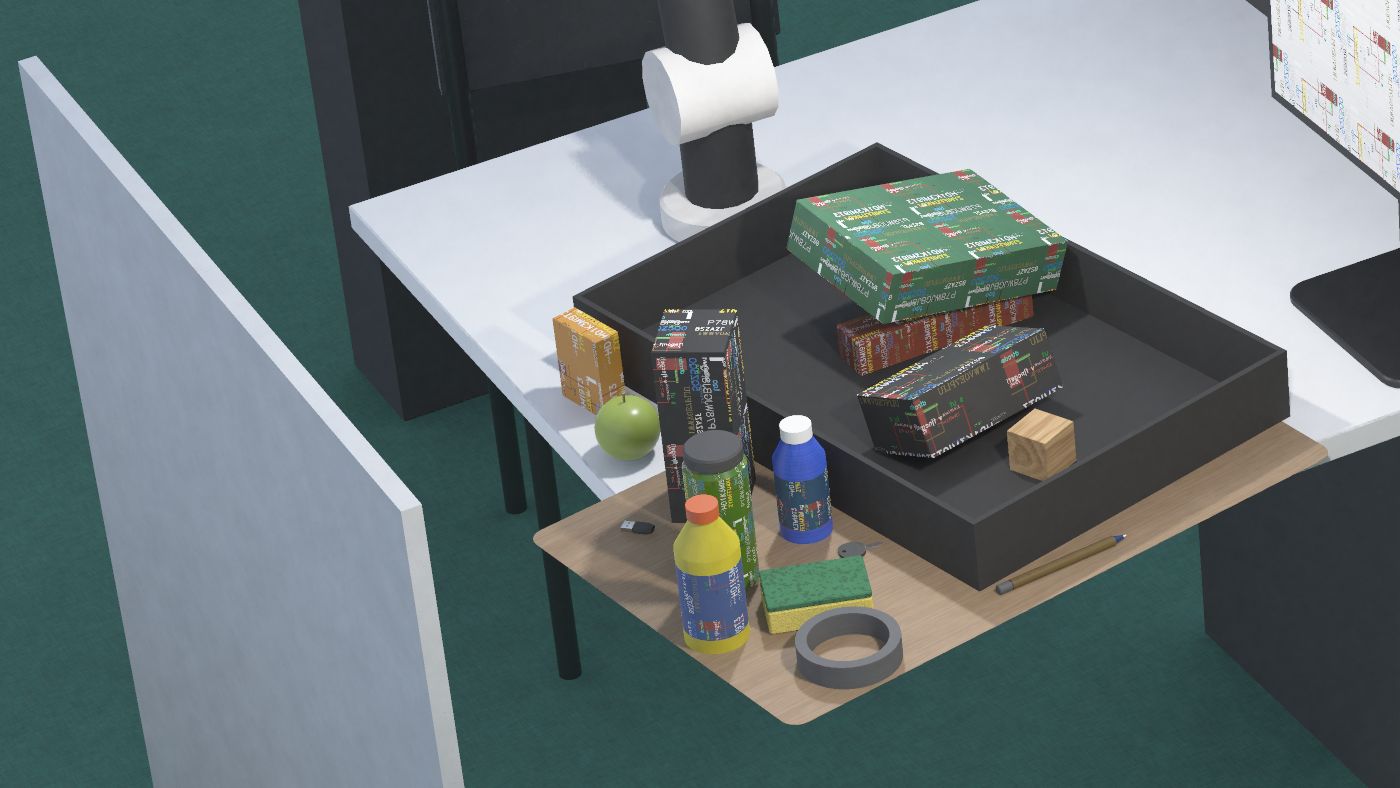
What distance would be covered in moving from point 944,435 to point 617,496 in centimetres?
32.2

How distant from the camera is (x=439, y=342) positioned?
7359mm

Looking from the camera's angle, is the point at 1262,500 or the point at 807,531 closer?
the point at 807,531

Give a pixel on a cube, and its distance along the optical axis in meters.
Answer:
(1041, 445), 5.386 meters

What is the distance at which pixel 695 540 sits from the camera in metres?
5.17

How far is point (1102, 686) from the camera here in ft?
22.14

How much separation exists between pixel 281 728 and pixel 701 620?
596 millimetres

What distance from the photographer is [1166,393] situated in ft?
18.10

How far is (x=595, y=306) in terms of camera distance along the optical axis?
5622 millimetres

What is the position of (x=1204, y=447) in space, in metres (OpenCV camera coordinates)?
(0.479, 0.051, 5.402)

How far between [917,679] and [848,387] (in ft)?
4.15

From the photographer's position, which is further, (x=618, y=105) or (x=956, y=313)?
(x=618, y=105)

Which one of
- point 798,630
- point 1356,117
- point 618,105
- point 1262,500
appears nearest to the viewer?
point 798,630

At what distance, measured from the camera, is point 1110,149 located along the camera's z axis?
592.9cm

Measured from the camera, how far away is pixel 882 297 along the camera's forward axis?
550.1 centimetres

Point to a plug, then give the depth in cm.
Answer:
[637, 527], 540.5 cm

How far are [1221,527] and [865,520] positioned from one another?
4.513 ft

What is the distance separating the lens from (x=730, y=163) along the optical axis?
19.064 ft

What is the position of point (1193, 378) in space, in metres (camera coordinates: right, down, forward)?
(0.480, -0.015, 5.536)
